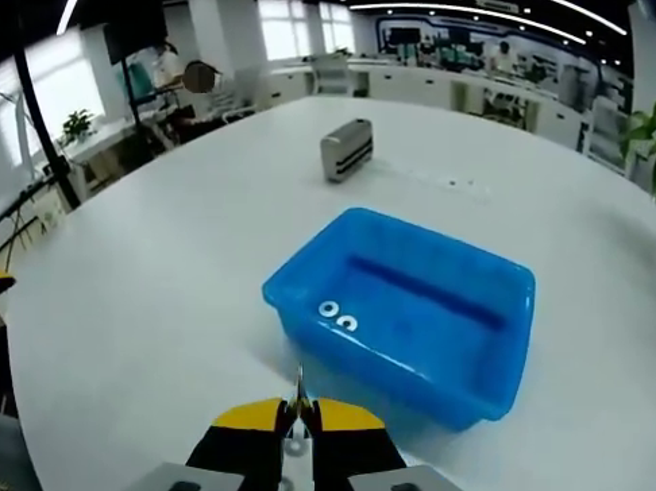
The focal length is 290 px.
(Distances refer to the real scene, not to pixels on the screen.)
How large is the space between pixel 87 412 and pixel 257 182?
14.92 inches

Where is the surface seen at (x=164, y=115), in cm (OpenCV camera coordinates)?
(-116.7, -98.6, 169.4)

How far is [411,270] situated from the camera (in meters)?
0.240

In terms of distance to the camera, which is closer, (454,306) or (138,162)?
(454,306)

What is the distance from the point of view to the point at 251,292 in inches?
9.81

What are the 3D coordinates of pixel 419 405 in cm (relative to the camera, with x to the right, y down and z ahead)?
(5.9, 9.7, 15.1)

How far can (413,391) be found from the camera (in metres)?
0.144

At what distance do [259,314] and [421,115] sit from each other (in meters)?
0.730

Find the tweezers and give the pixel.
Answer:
(300, 389)

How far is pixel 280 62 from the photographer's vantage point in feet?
15.111

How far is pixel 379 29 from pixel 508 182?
297.87 inches

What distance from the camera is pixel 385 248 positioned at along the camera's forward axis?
0.803ft

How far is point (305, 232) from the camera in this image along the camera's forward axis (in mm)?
315

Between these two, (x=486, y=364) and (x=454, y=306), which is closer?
(x=486, y=364)

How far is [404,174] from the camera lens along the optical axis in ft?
1.367

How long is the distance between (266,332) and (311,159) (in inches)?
13.64

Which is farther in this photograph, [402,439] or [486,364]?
[486,364]

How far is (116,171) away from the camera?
6.860 ft
